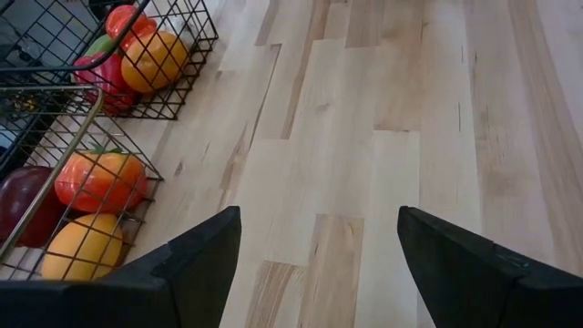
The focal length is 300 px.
How far is the fruit @ (x=97, y=247) from me, looking through this camera? Answer in a sentence.
Answer: I'd say 0.273 m.
How far is the tomato @ (x=122, y=164) from me, looking through this camera? Answer in a sentence.
Answer: I'd say 0.289 m.
How far is the red pepper @ (x=122, y=94) from me, looking through this camera? Answer in a sentence.
Answer: I'd say 0.392 m.
Which way to the tomato @ (x=122, y=164) from the tool tip, left or right? Tell me briefly.
Answer: Going by the photo, left.
With respect to the gripper, is the fruit @ (x=97, y=247) located on the left or on the right? Answer in a sentence.
Answer: I'm going with left.
What left-right and up-down translation of the end effector aligns it with the red pepper @ (x=122, y=94), leaving depth alone? Answer in a sentence.
Answer: The offset is 0.241 m left and 0.013 m up.
